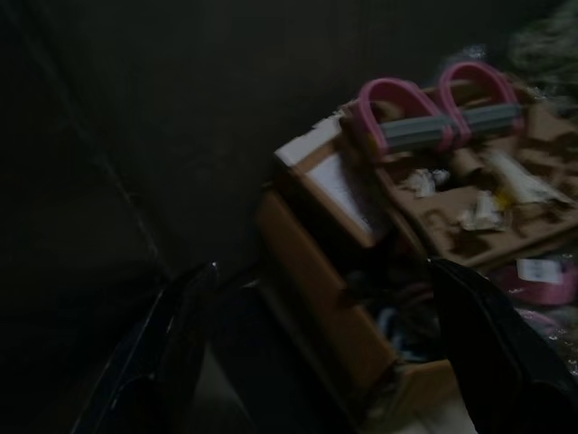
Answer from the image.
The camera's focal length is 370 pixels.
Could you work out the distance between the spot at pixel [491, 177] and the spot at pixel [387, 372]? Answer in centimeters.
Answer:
27.8 centimeters
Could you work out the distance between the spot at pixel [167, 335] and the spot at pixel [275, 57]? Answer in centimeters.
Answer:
49.6 centimeters
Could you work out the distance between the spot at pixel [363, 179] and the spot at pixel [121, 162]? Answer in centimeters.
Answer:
33.1 centimeters
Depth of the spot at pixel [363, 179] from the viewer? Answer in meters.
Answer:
0.519 meters
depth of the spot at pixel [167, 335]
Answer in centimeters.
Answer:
7.4 centimeters
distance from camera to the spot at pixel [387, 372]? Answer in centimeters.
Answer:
43.4 centimeters
